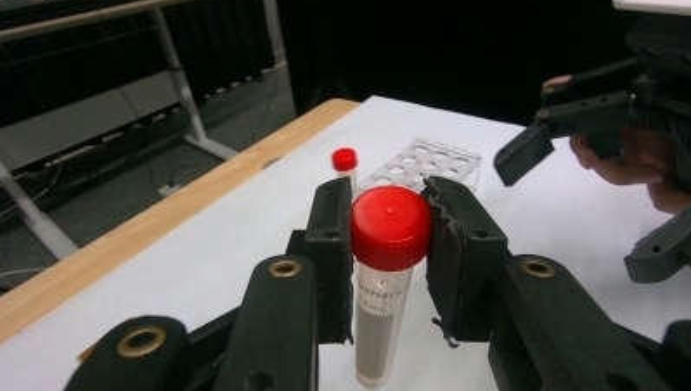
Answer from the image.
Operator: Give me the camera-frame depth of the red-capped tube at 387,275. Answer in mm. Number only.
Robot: 89
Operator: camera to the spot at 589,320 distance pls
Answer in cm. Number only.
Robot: 5.3
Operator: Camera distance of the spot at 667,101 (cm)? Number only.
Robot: 18.8
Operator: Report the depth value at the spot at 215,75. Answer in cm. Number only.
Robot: 237.7
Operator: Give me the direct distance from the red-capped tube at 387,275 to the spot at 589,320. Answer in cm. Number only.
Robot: 4.4
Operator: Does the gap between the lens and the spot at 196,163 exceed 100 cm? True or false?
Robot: True
